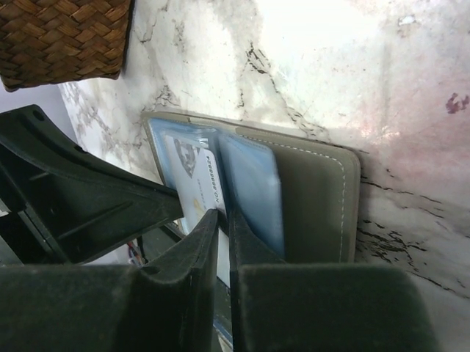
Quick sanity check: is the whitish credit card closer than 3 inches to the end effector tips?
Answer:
Yes
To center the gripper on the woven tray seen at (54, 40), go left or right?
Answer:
Left
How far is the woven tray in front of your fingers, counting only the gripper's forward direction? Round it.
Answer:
About 4 inches
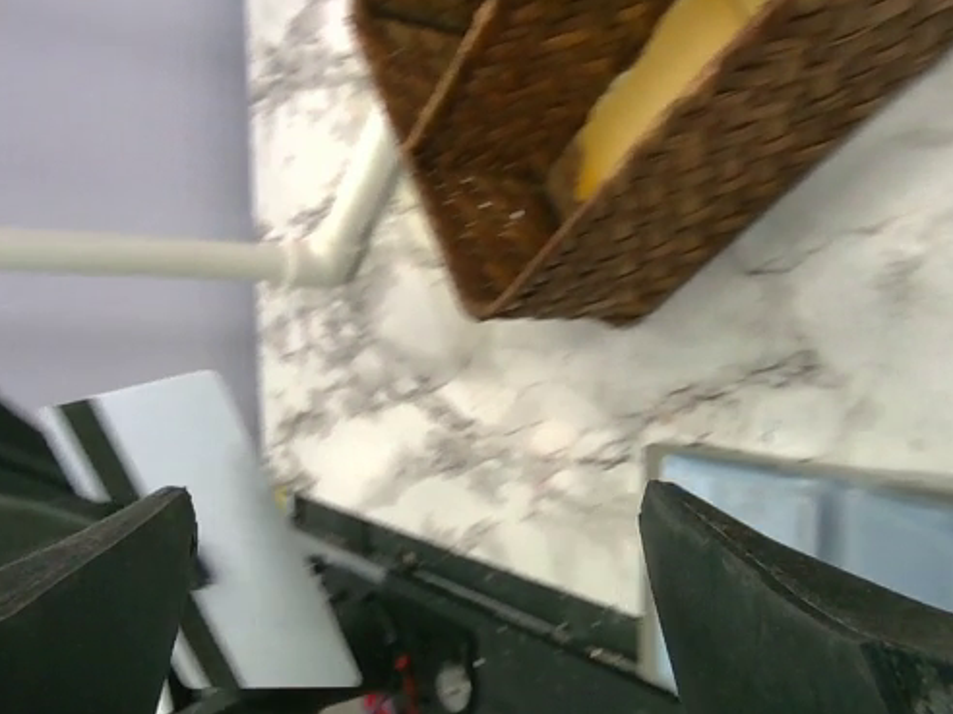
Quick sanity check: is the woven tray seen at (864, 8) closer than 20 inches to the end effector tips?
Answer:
Yes
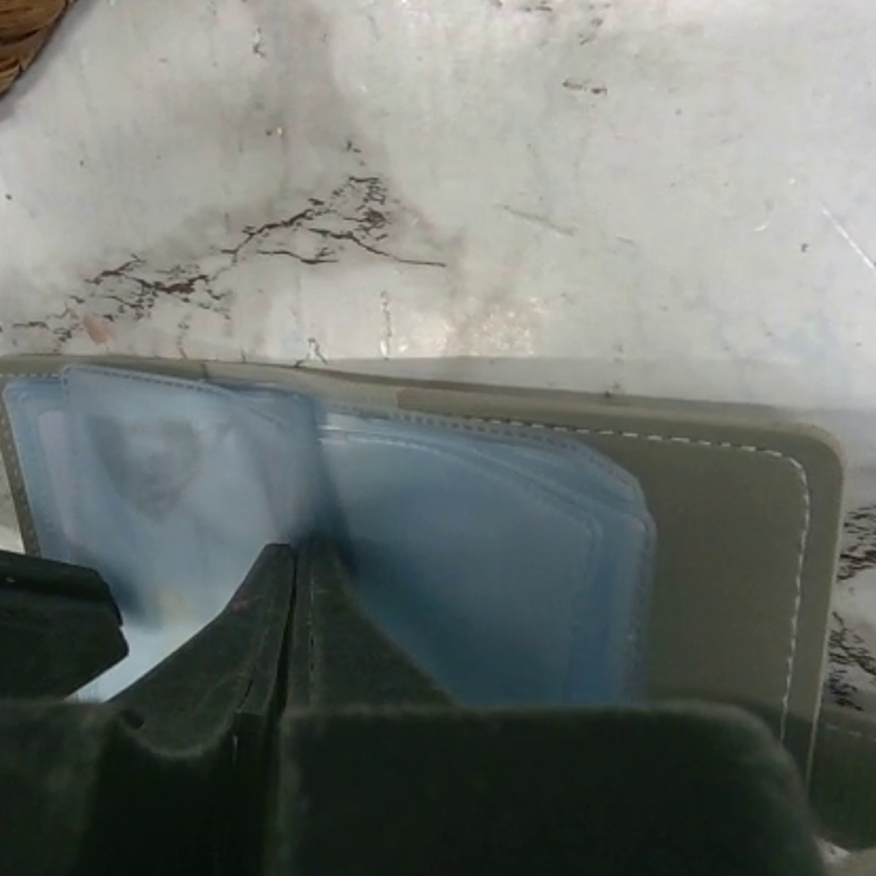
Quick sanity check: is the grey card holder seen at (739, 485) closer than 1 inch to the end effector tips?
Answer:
No
